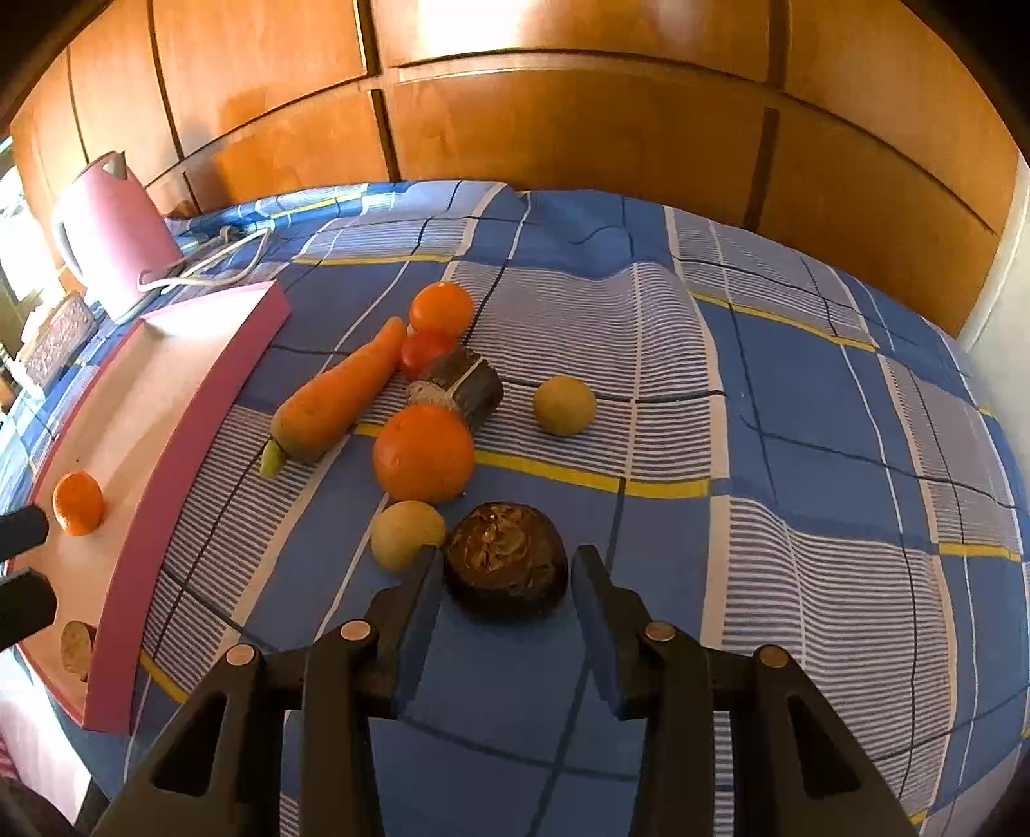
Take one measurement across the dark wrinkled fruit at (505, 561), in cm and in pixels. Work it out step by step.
Real span ≈ 3.8 cm
Edge pixels: (505, 501), (505, 617)
Span in the image = 617 - 501 = 116 px
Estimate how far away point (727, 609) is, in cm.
11.3
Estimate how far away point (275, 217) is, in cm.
39.7
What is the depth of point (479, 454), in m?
0.171
